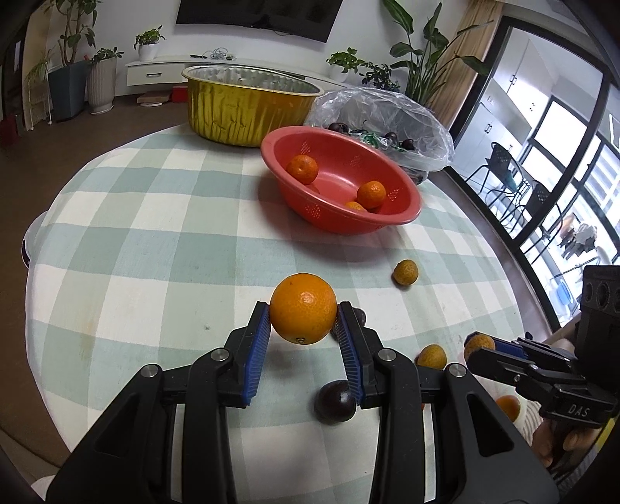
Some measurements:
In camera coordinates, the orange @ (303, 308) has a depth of eleven centimetres.
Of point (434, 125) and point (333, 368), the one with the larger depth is point (434, 125).
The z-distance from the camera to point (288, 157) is twenty-nine centimetres.
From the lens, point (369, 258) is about twenty-five centimetres away.
